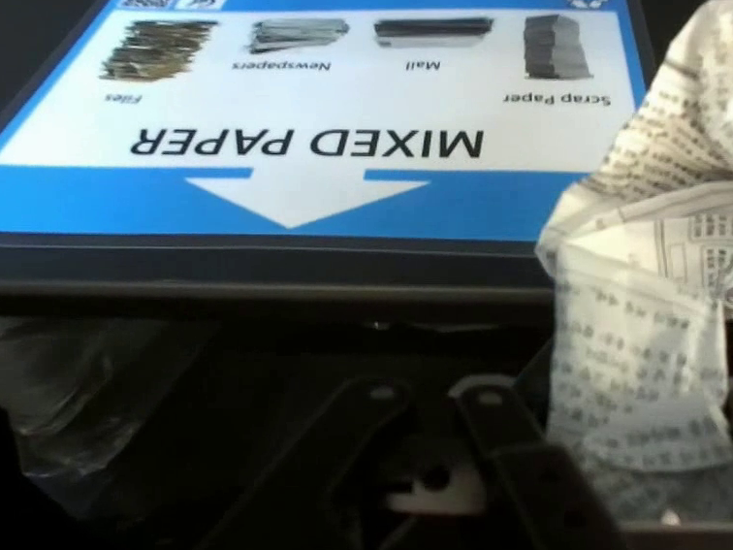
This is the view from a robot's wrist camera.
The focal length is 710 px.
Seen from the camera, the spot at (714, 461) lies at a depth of 3.9 inches.
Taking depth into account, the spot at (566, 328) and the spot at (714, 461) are 1.5 inches apart.
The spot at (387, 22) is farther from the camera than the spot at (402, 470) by 10.2 inches.
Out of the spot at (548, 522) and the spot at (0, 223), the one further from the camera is the spot at (0, 223).
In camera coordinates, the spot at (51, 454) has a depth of 16.0 inches.
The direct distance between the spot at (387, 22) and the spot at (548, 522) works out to 12.6 inches.
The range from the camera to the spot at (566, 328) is 5.0 inches.
